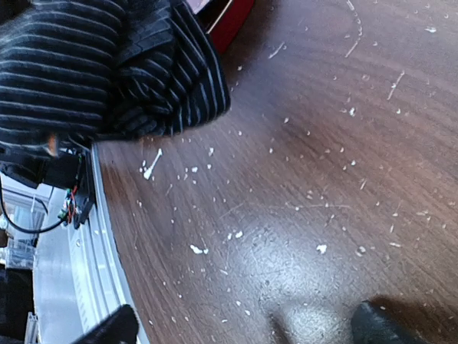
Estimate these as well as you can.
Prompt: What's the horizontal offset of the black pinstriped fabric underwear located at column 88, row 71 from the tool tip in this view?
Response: Left 5.7 cm.

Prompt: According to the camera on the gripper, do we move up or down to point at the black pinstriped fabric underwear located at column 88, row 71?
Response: Up.

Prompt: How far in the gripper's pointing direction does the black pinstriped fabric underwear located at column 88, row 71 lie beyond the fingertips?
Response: Approx. 2.5 cm.

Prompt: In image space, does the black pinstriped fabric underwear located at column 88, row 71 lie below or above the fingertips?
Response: Above.

